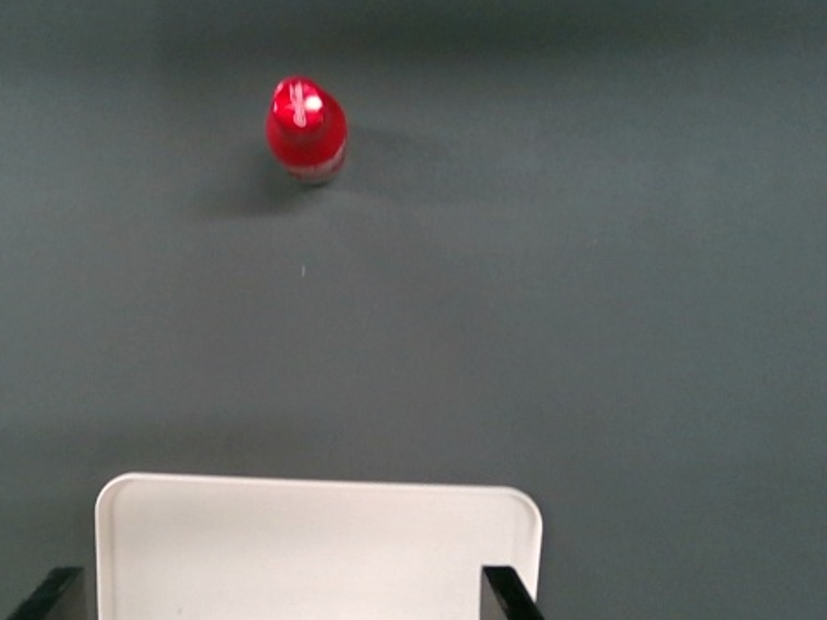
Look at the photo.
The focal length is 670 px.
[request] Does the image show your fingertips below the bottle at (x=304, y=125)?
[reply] yes
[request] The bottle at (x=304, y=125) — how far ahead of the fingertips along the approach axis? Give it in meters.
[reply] 0.23 m
